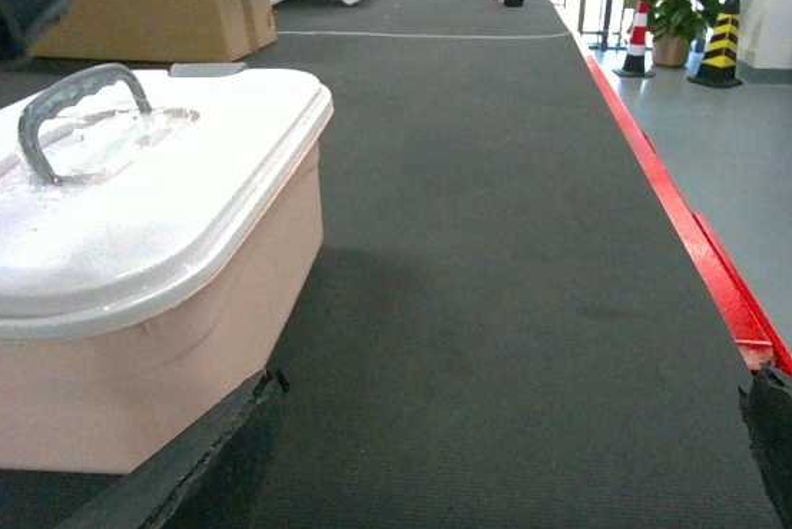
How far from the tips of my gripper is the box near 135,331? The gap is 22.3 cm.
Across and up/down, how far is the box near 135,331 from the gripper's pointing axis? Move 15.8 cm left and 8.9 cm down.
